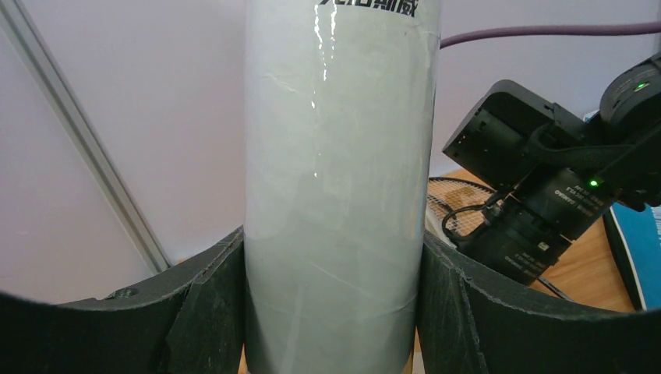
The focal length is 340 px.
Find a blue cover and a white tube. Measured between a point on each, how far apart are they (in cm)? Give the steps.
Blue cover: at (637, 224), depth ≈ 42.7 cm
White tube: at (341, 85), depth ≈ 8.4 cm
Offset across the image ≈ 39.0 cm
Depth offset = 42.7 - 8.4 = 34.3 cm
Straight-line distance = √(offset across the image² + depth offset²) = √(39.0² + 34.3²) = 51.9 cm
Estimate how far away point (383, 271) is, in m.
0.09
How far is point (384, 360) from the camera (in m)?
0.10
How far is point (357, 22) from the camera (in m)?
0.08
